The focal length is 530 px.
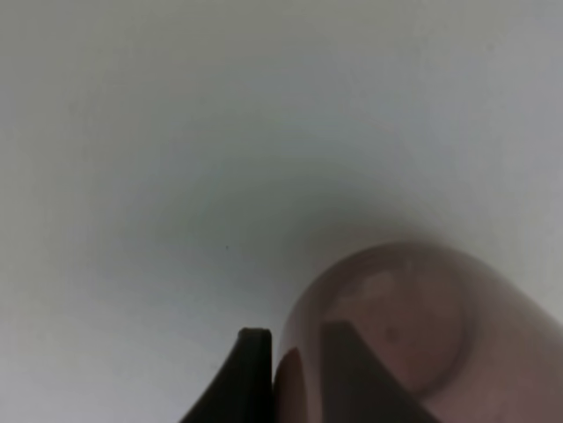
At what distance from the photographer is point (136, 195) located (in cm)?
14.3

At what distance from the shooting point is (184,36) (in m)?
0.13

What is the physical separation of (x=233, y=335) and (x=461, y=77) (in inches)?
3.69

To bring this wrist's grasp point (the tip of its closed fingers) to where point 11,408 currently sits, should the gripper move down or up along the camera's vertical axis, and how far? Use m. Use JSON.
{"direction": "down", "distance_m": 0.027}

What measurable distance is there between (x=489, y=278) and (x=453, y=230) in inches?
0.73

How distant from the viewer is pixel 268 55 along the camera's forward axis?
0.14 meters

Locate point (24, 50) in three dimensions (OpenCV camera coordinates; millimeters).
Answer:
(-65, -41, 134)

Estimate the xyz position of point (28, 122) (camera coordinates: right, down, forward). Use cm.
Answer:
(-6.6, -2.4, 13.8)

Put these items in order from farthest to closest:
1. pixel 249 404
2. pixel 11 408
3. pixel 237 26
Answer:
pixel 11 408, pixel 237 26, pixel 249 404

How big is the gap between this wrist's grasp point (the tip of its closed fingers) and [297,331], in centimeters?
2.9

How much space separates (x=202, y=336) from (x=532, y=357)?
0.10 meters

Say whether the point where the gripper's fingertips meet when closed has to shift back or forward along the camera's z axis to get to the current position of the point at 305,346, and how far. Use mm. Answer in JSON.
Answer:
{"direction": "forward", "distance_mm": 30}

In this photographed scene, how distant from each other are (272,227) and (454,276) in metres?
0.05

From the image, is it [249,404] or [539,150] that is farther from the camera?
[539,150]

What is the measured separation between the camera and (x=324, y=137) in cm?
14.1

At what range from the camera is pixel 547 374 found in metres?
0.16

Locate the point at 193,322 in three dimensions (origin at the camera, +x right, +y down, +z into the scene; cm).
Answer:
(-2.6, 3.1, 15.3)

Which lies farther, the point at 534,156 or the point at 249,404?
the point at 534,156

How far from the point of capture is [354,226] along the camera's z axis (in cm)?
14.7

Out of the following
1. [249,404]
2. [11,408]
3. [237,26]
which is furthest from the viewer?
[11,408]

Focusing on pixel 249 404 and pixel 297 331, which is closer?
pixel 249 404

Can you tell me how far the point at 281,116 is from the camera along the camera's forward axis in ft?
0.46

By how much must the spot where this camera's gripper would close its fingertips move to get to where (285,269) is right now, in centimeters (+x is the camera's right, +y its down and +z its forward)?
(-0.4, -1.5, 2.6)

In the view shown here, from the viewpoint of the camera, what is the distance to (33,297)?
0.15 meters

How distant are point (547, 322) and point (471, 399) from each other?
0.03 metres

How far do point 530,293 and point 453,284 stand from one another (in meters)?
0.02

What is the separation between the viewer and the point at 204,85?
0.450ft
